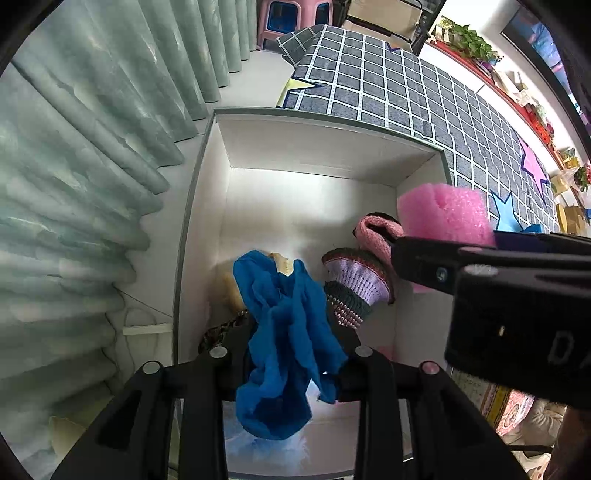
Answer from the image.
Q1. Could you check if the spot at pixel (x=122, y=146) is closer to the camera than 7.3 in? Write 1 for yes and 0 for no.
A1. 0

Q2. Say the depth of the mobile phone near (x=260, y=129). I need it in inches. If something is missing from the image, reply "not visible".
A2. not visible

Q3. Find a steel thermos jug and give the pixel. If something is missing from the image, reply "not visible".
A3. not visible

Q4. What is the depth value of the box near (x=206, y=229)? I need it in inches. If something is missing from the image, reply "not visible".
A4. 6.8 in.

Q5. Less than 7 in between the lens and the spot at pixel (x=249, y=223)? Write 1 for yes and 0 for no.
A5. 0

